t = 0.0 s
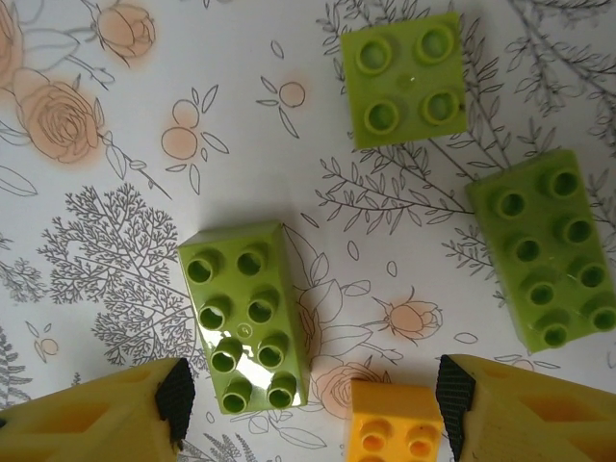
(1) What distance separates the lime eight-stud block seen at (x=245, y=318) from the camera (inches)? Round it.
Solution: approx. 5 inches
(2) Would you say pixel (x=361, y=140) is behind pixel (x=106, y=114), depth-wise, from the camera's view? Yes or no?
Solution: no
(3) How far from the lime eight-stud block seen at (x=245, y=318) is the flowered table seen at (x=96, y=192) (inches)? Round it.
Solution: approx. 3 inches
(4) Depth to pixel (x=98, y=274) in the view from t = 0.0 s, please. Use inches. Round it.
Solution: approx. 6 inches
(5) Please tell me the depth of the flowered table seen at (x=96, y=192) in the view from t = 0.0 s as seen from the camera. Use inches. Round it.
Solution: approx. 5 inches
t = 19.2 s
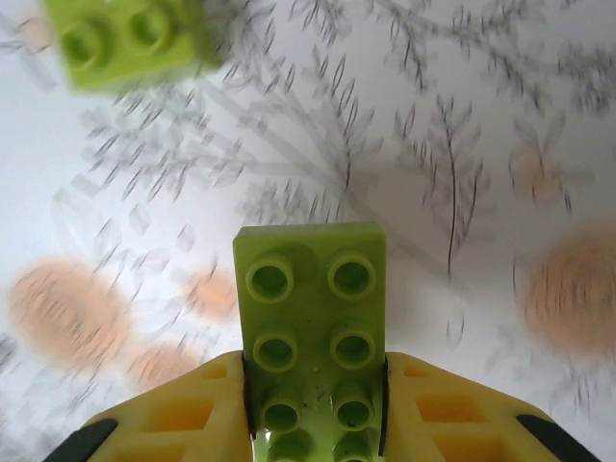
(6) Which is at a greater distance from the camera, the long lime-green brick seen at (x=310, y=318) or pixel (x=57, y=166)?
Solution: pixel (x=57, y=166)
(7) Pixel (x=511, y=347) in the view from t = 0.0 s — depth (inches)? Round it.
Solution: approx. 6 inches
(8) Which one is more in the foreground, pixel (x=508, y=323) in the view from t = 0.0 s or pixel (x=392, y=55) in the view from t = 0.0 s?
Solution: pixel (x=392, y=55) in the view from t = 0.0 s
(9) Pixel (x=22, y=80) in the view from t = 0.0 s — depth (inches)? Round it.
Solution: approx. 5 inches
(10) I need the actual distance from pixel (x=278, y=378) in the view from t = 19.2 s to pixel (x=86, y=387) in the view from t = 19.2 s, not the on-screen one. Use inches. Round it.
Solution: approx. 4 inches
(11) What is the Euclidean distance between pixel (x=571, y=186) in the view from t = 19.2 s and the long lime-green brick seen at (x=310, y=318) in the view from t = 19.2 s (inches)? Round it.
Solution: approx. 3 inches
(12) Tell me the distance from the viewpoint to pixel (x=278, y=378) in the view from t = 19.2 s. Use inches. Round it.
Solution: approx. 3 inches
